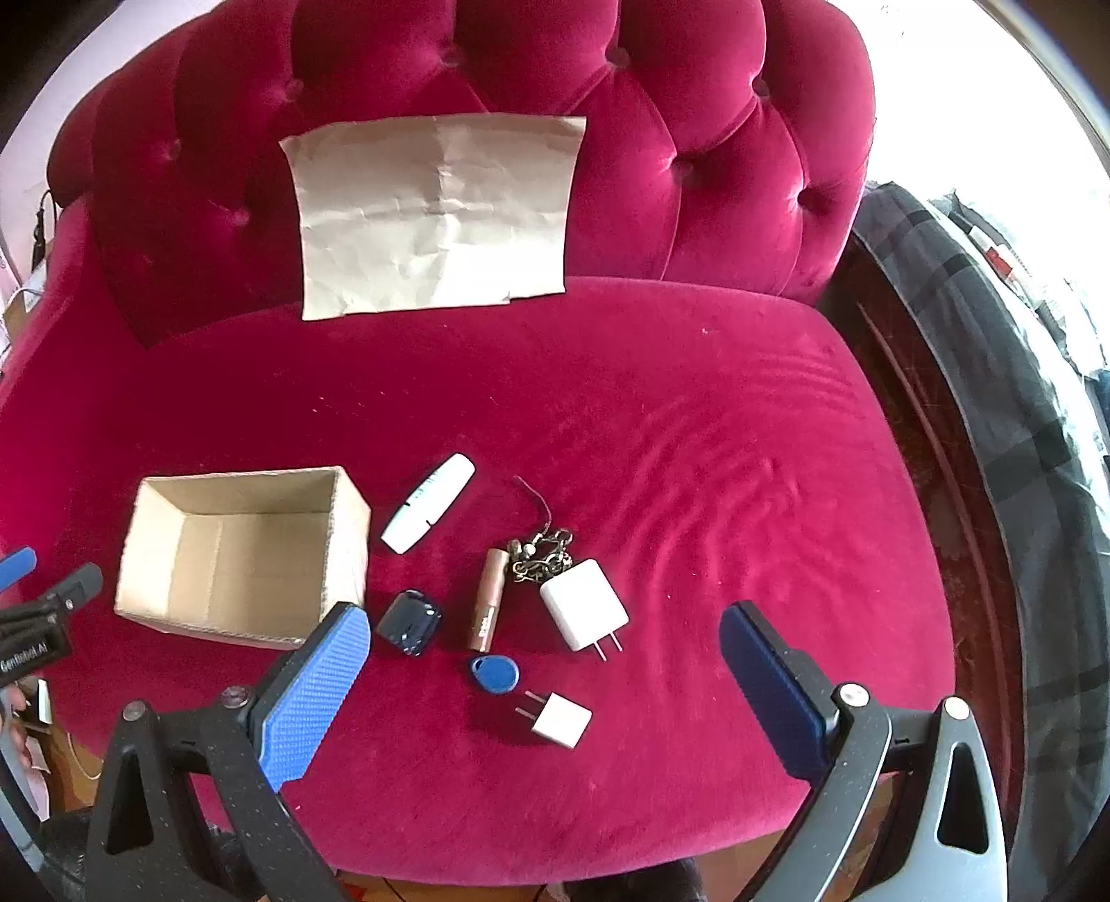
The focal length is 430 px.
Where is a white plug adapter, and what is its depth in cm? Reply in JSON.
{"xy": [587, 612], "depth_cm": 27.6}
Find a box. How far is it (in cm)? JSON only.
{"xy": [248, 558], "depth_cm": 29.0}
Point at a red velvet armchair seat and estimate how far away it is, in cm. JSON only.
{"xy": [692, 421], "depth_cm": 37.8}
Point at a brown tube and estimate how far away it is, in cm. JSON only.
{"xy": [487, 602], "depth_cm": 28.6}
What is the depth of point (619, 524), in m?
0.332
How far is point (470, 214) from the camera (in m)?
0.402
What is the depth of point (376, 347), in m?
0.402
